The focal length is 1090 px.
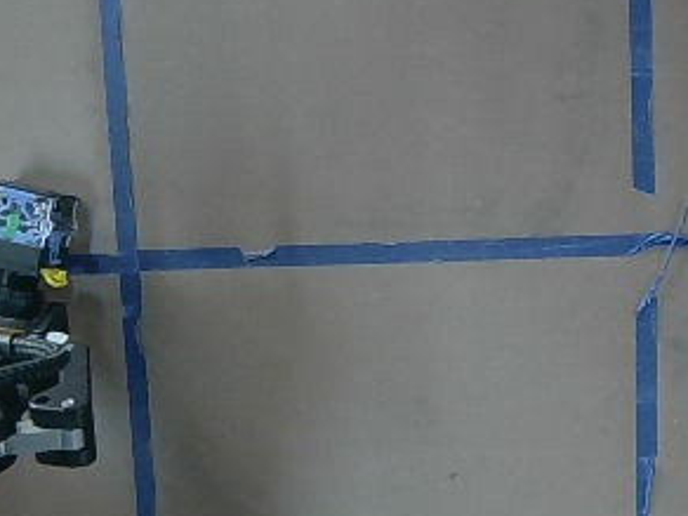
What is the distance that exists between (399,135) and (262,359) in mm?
125

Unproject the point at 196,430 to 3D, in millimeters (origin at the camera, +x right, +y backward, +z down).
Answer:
(-71, -538, 83)

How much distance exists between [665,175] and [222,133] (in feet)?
0.673

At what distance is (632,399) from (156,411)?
0.749 ft

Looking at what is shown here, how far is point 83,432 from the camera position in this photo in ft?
1.448

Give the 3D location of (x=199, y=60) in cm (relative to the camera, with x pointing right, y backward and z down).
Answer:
(-6.6, -51.9, -9.1)

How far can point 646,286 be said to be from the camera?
1.620 ft

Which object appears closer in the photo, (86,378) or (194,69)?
(86,378)

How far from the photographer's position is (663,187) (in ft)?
1.602

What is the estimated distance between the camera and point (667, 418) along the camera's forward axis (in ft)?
1.633

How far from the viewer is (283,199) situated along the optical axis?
51.9cm

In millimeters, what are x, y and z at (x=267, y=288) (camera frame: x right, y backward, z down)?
(-36, -525, 15)

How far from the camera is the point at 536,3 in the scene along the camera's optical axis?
1.610ft

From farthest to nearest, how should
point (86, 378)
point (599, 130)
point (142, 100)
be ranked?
point (142, 100), point (599, 130), point (86, 378)

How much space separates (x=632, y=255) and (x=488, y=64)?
10.9cm

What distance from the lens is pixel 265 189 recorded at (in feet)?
1.707

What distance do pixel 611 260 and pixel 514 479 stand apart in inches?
4.50

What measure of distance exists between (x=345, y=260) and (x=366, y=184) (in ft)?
0.120

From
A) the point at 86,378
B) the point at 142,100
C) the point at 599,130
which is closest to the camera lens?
the point at 86,378

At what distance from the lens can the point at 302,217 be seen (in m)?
0.518

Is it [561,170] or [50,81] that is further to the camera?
[50,81]

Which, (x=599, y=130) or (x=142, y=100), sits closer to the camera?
(x=599, y=130)

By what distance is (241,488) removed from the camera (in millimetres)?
536
